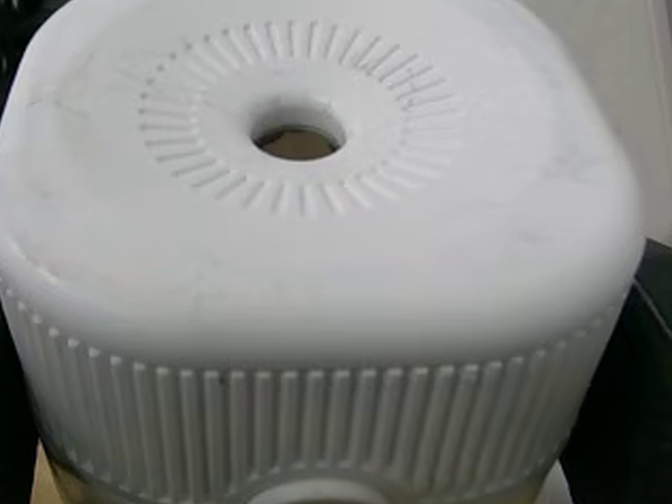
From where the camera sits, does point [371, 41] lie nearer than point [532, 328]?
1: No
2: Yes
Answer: 1
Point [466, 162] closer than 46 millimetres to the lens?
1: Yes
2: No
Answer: 2
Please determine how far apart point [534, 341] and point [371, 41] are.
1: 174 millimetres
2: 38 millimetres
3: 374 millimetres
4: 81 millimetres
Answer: 2
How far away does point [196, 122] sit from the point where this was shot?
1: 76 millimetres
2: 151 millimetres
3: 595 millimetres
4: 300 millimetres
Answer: 1
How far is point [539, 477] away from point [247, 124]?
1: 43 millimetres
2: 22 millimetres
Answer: 1
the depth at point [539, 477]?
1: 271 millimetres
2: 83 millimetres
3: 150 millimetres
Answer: 2
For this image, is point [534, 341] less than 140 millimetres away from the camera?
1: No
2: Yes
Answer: 2
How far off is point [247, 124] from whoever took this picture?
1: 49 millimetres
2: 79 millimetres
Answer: 2
